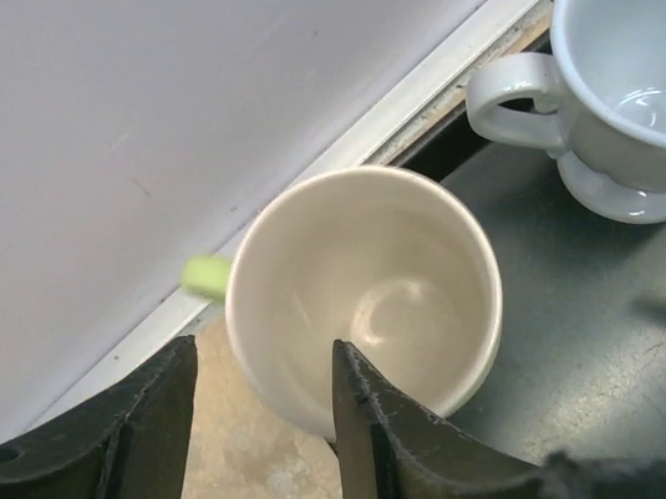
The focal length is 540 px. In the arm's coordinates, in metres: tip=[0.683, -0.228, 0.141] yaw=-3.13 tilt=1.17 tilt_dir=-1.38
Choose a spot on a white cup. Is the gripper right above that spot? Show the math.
White cup: at (362, 268)
Going straight down, the gripper lands at: (303, 363)
Gap right in the picture ≈ 0.017 m
Gap up in the picture ≈ 0.036 m
Picture right, in the arm's axes = (cos(yaw), sin(yaw)) = (cos(-3.13), sin(-3.13)) = (-1.000, -0.012)
Picture up, in the arm's axes = (-sin(yaw), cos(yaw)) = (0.012, -1.000)
Move = gap right × picture right + gap up × picture up = 0.017 × (-1.000, -0.012) + 0.036 × (0.012, -1.000) = (-0.017, -0.036) m
Goal = tip + move = (0.683, -0.228) + (-0.017, -0.036) = (0.666, -0.264) m
Length of the move = √((-0.017)² + (-0.036)²) = 0.040 m
Lined up (within 0.02 m)? 0.040 ≥ 0.02, so no
